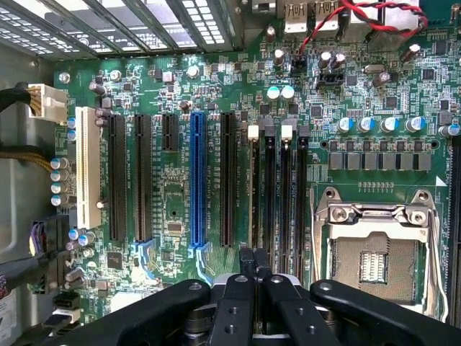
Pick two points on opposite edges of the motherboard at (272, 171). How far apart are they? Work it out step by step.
Physical size ≈ 26.1 cm
Edge pixels: (69, 173), (451, 170)
Size in the image = √((451 - 69)² + (173 - 170)²) = 382 px
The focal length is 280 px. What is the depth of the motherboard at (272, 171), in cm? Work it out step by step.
Distance = focal length × physical size / size in the image = 280 × 26.1 / 382 = 19.1 cm
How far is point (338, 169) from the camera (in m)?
0.180
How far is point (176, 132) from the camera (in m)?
0.197
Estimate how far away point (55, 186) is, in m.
0.207
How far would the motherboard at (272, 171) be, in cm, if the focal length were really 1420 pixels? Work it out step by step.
Distance = focal length × physical size / size in the image = 1420 × 26.1 / 382 = 97.0 cm
